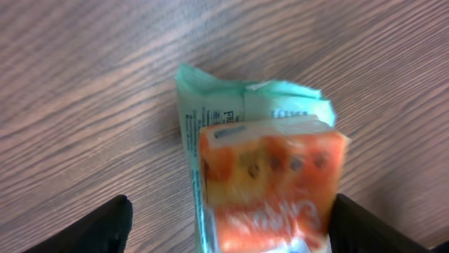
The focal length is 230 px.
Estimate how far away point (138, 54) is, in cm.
19.0
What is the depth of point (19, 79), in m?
0.185
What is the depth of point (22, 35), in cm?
17.7
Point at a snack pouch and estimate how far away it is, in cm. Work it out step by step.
Position in the image: (271, 159)
Endpoints: (202, 185), (338, 184)
Size in pixels = √((338 − 202)² + (185 − 184)²) = 136 px
Actual size ≈ 5.0 cm
Depth = focal length × actual size / size in pixels = 230 × 5.0 / 136 = 8.5 cm
